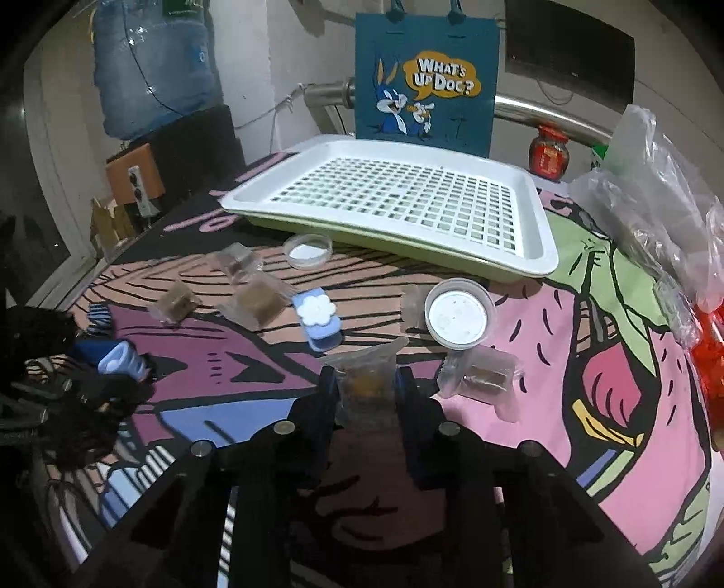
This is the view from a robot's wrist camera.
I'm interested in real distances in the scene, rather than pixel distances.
* **distance from the point at x=219, y=286 to the point at x=578, y=267:** 339mm
* **the point at x=273, y=391 to the point at x=363, y=170 dist:** 316mm
* **the point at x=363, y=170 vs the point at x=339, y=99 farther:** the point at x=339, y=99
* **the point at x=273, y=391 depth (from camera):** 147mm
* **more remote of the point at x=382, y=354 and the point at x=456, y=230:** the point at x=456, y=230
* **the point at x=578, y=267 z-depth:** 217mm
* **straight-line distance the point at x=382, y=354 to the point at x=456, y=230:** 162mm
* **the point at x=219, y=286 camera depth:** 212mm
